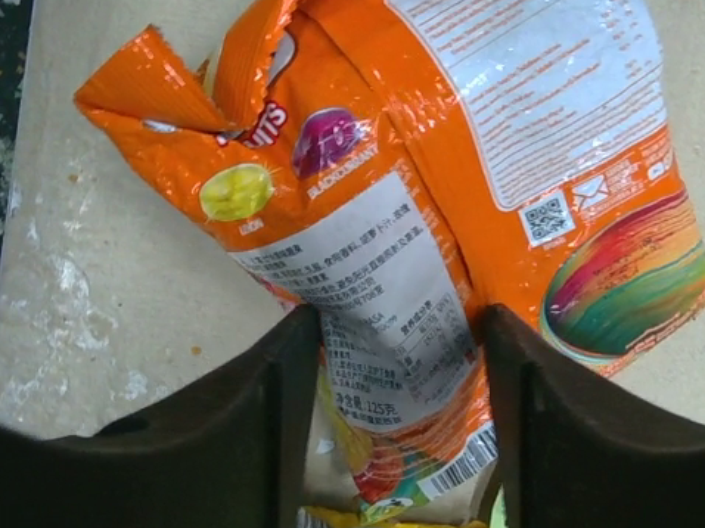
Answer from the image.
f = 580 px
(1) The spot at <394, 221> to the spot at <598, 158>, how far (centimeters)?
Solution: About 5.2 cm
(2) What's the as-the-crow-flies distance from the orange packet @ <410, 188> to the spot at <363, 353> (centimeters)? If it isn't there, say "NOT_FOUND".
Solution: About 4.0 cm
